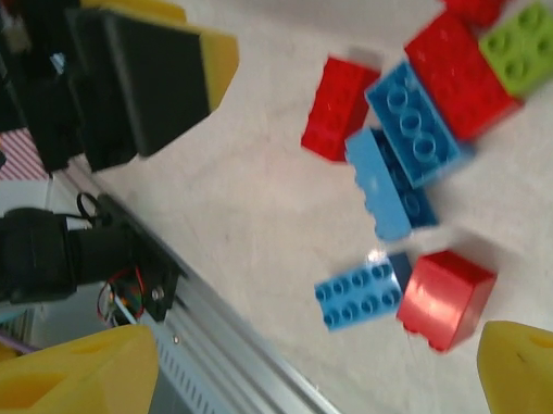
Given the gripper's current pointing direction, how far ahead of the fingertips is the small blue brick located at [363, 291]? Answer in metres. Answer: The small blue brick located at [363, 291]: 0.134 m.
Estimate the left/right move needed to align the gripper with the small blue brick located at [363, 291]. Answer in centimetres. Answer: Just about 3.1 cm right.
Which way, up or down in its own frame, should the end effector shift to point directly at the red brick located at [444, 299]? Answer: Shift down.
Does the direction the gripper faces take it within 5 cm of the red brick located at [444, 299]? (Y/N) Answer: N.
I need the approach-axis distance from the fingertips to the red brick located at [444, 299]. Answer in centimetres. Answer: About 9.5 cm.
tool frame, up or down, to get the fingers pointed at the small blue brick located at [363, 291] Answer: The gripper should go down.
